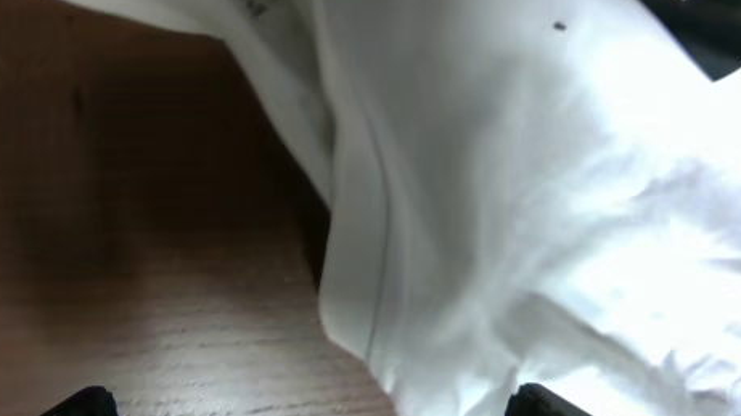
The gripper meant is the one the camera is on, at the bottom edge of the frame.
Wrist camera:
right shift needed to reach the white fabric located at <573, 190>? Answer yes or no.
yes
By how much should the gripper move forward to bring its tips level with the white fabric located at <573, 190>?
49 millimeters
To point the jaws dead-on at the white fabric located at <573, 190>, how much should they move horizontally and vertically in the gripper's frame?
right 65 millimeters / up 24 millimeters
